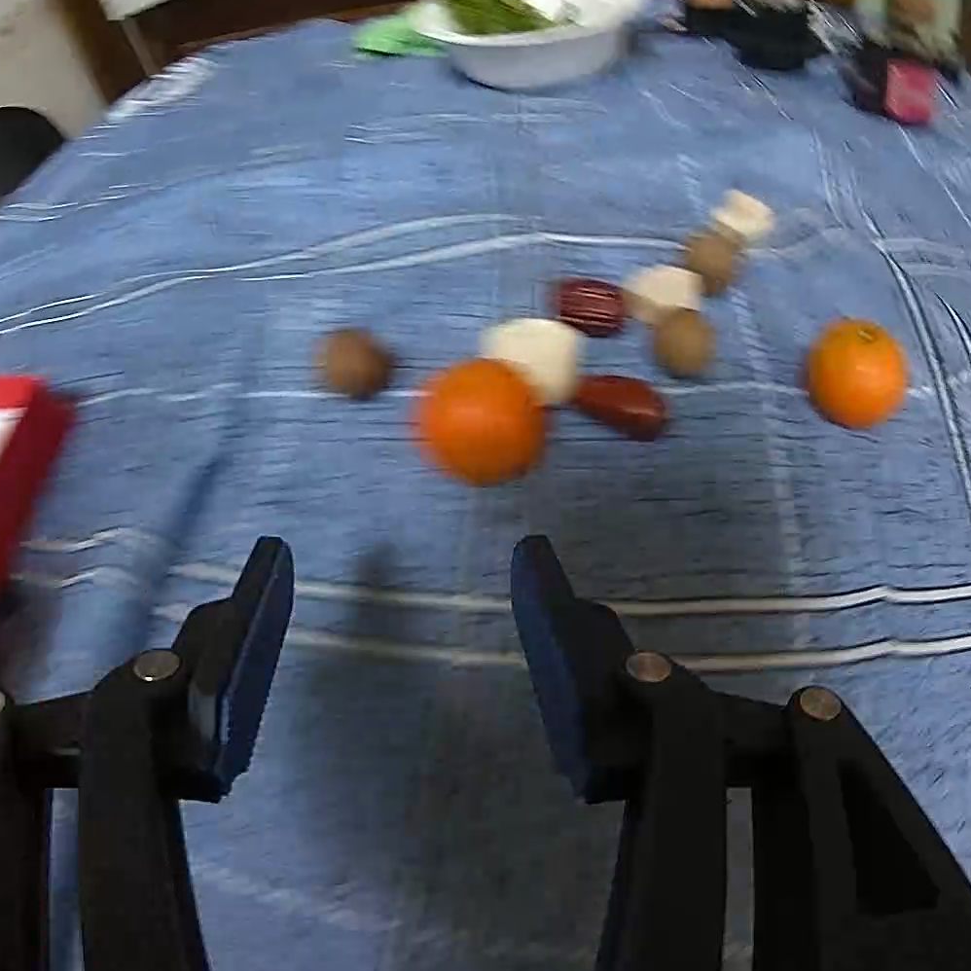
### A sideways reach starts at the white chunk and ends at the brown round fruit at pixel <354, 364>. Which image direction is that, right or left?
left

### A list of the two items meant to run from left to right was accidentally written right to left. Which item heads that mistaken list, the white chunk or the brown round fruit at pixel <354, 364>?
the white chunk

